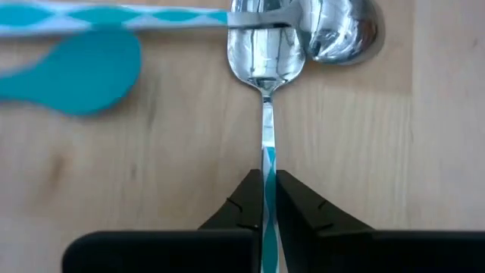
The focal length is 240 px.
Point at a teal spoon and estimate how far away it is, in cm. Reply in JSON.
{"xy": [81, 79], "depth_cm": 10.3}
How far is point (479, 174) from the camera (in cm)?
12.1
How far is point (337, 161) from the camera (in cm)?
11.5
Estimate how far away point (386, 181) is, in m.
0.115
